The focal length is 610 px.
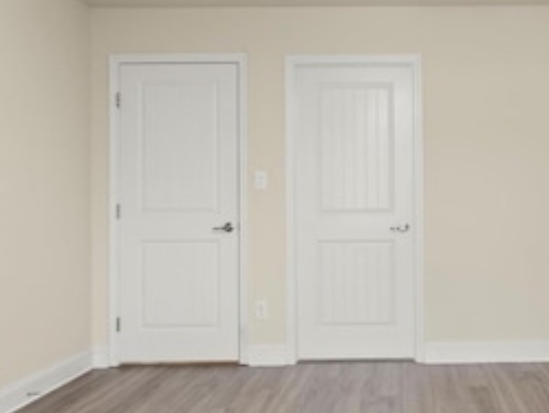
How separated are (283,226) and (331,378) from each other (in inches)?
41.7

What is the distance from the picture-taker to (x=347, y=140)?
4.17 metres

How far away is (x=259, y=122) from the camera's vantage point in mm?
4241

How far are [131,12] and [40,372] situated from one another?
7.77ft

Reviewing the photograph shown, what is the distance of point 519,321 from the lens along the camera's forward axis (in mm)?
3882

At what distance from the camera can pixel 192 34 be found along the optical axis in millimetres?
4334

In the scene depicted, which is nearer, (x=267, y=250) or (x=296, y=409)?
(x=296, y=409)

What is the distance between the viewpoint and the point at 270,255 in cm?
423

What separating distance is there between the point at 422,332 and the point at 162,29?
2.71 m

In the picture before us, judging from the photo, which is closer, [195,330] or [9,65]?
[9,65]

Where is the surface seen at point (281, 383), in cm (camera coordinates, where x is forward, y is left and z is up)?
(383, -7, -109)

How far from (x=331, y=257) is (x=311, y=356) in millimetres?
694

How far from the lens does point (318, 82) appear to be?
420 cm

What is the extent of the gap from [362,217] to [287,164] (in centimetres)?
62

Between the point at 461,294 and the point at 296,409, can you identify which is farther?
the point at 461,294

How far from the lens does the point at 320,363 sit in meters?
4.17

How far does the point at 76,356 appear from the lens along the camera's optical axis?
4253 millimetres

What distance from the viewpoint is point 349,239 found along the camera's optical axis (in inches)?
164

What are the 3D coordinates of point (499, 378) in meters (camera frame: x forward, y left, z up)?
(3.57, -1.40, -1.07)

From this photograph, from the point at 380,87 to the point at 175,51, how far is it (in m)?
1.41

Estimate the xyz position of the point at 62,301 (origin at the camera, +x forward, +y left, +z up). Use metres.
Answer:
(4.13, 1.24, -0.59)
